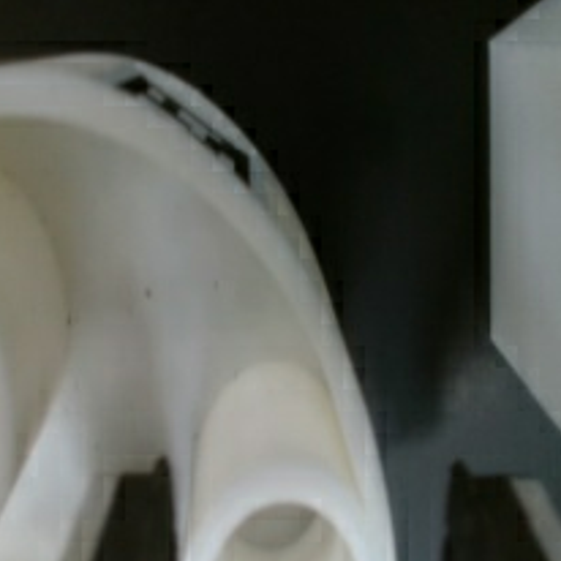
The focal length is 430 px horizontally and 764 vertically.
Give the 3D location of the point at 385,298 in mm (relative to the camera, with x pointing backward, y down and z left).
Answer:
(-91, 2, -22)

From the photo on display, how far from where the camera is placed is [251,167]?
8.3 cm

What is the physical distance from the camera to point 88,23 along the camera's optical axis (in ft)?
0.254

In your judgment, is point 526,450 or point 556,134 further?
point 526,450

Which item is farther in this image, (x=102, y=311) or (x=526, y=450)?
(x=526, y=450)

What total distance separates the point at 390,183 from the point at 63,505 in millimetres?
73

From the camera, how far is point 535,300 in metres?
0.077

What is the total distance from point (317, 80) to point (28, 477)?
0.069m

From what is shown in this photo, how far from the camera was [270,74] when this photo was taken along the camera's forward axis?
0.081 meters

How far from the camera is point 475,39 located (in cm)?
8.3

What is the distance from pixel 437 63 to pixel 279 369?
0.045 meters

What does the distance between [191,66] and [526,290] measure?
0.066m

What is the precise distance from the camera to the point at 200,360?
0.270 feet

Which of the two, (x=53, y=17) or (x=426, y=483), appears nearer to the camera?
(x=53, y=17)

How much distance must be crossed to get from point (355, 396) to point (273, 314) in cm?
2.2

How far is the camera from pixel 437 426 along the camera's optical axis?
3.82 inches

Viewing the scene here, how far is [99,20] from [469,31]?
0.069 metres

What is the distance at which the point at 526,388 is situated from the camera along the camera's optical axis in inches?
3.82

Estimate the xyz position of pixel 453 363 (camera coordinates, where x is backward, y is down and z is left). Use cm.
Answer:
(-9.5, 1.0, -3.8)

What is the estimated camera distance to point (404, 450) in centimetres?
9.8

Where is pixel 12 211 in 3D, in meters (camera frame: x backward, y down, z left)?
(-0.070, -0.006, 0.044)
